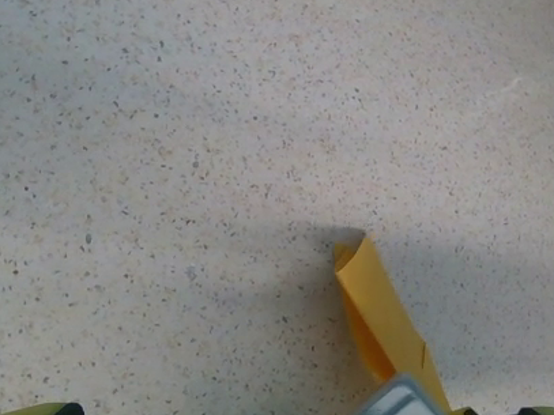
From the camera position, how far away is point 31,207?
0.288 m

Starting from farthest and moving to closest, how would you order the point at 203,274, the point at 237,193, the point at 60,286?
the point at 237,193 > the point at 203,274 > the point at 60,286

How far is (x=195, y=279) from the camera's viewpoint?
0.327 m

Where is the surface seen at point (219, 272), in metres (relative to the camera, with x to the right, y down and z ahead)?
(-0.036, 0.042, 0.337)

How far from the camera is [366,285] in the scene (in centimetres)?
38.4

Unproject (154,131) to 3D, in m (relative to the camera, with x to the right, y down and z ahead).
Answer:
(-0.077, -0.048, 0.339)

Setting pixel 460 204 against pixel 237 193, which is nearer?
pixel 237 193

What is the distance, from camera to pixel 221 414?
1.025 ft

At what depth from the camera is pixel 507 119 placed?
56.7 cm

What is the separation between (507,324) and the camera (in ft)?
1.573

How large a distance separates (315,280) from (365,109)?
161mm

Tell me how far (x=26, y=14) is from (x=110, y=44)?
0.160 feet

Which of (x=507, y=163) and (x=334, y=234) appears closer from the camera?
(x=334, y=234)

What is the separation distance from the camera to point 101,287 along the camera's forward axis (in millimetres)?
296

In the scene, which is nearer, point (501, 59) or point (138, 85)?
point (138, 85)

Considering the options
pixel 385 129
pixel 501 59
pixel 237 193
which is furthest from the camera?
pixel 501 59

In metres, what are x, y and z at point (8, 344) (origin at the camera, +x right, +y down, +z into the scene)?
(-0.135, 0.069, 0.264)

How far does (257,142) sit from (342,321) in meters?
0.142

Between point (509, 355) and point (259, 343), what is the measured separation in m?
0.265

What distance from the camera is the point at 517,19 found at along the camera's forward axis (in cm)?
63.6

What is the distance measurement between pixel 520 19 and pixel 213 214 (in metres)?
0.503

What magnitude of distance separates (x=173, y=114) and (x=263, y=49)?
99 mm

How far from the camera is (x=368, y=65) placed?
467mm
